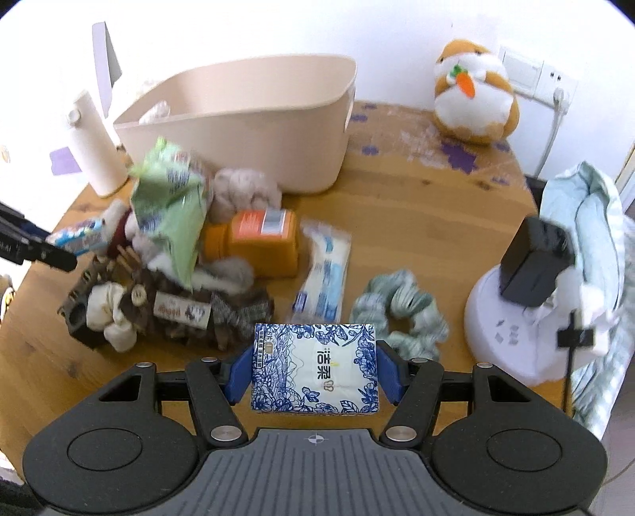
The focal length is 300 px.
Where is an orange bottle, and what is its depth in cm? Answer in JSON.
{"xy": [258, 246], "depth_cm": 23.3}
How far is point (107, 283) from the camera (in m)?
0.222
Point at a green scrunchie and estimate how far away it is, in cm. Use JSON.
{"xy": [401, 314], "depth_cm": 21.5}
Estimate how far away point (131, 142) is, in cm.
27.5
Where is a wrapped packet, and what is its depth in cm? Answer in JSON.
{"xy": [324, 274], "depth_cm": 24.4}
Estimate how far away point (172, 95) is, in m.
0.362
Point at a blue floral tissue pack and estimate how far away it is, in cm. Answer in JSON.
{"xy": [316, 367], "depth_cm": 12.0}
